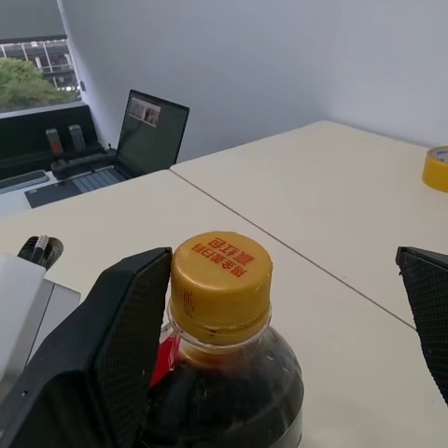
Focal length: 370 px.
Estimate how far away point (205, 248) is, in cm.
10.4
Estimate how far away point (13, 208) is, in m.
0.840
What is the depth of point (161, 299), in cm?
8.7
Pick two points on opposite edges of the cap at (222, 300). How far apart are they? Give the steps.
Actual span ≈ 3.3 cm
Endpoints: (222, 231), (222, 345)
Span in pixels = 345 - 231 = 114 px
